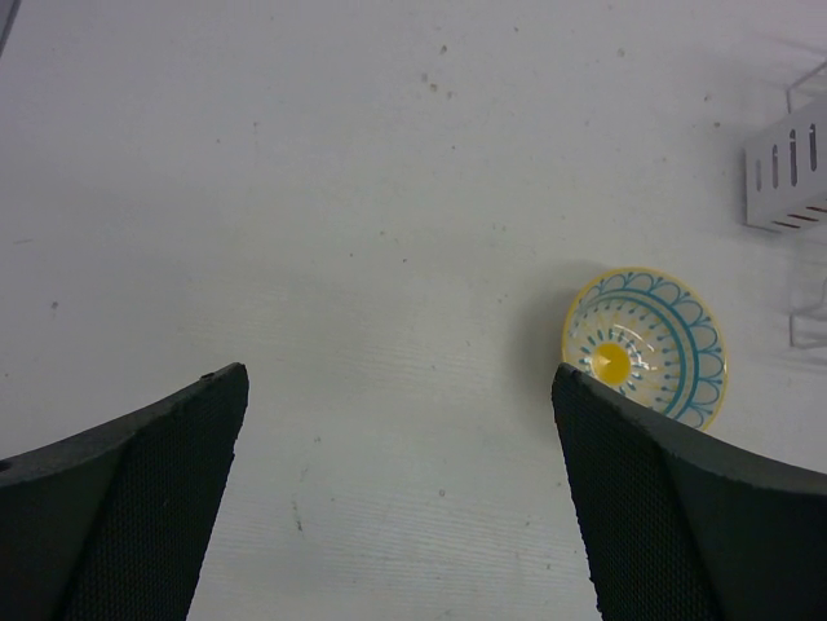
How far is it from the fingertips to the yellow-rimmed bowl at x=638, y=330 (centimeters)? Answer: 29.0 centimeters.
